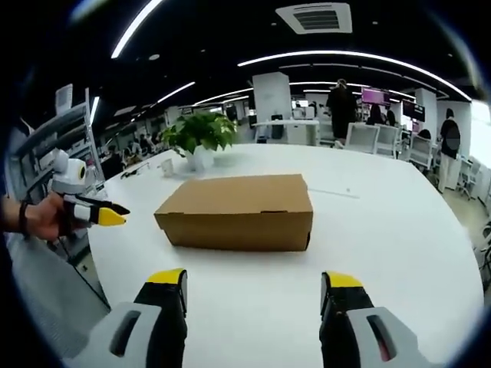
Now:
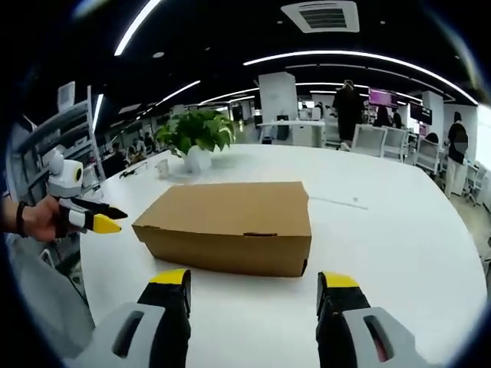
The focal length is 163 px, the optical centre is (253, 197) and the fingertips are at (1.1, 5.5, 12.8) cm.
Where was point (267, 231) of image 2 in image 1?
[276, 209]
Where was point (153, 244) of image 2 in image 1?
[172, 231]
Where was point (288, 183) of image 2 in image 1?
[289, 175]
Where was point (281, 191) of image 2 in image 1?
[284, 181]
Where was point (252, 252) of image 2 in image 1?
[261, 230]
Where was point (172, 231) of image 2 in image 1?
[194, 215]
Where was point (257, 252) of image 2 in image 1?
[268, 228]
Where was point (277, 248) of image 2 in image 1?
[285, 223]
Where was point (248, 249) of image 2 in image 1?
[258, 227]
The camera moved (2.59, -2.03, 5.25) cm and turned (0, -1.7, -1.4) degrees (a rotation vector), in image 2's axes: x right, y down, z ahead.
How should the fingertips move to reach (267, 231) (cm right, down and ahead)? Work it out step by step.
Match in image 1: (276, 209)
Lens distortion: small
Corrected for the turn = (276, 209) rotated by (0, 1.7, 1.4) degrees = (281, 210)
Disparity in y = 210 - 231 = -21 px
Pixels from centre = 210 - 197 = 13 px
Depth = (focal length * move down - pixels from centre * move ahead) / disparity = (163 * (-2.03) - 13 * 5.25) / (-21) = (-330.89 - 68.25) / (-21) = -399.14 / (-21) = 19.0 cm
Right of the camera = (x - centre x) * depth / focal length = (267 - 253) * 19.0 / 163 = 1.6 cm
Down from the camera = (y - centre y) * depth / focal length = (231 - 197) * 19.0 / 163 = 4.0 cm
Offset = (right, down, depth) - fingertips = (1.6, 4.0, 19.0) - (1.1, 5.5, 12.8) = (0.5, -1.5, 6.2) cm
Between the fingers? no
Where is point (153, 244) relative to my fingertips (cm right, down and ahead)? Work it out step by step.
Match in image 1: (172, 231)
Lens distortion: too large to triangulate
Depth: about 24.1 cm
Right of the camera: about -17.6 cm
Down from the camera: about 8.3 cm
Offset = (right, down, depth) - fingertips = (-17.6, 8.3, 24.1) - (1.1, 5.5, 12.8) = (-18.7, 2.8, 11.3) cm
Between the fingers? no
